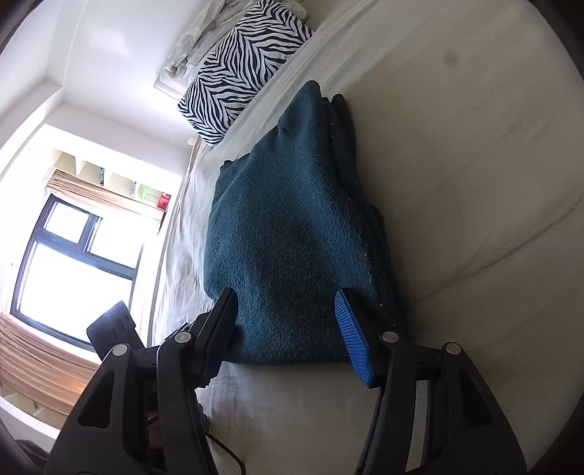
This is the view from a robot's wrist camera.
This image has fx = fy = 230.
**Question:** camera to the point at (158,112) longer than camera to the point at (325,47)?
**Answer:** Yes.

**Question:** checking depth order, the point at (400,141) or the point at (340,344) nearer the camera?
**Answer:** The point at (340,344) is closest.

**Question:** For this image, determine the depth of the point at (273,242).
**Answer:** Around 175 mm.

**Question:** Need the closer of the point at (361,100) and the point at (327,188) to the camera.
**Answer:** The point at (327,188) is the nearer one.

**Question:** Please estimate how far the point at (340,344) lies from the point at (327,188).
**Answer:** Straight line: 96 mm.

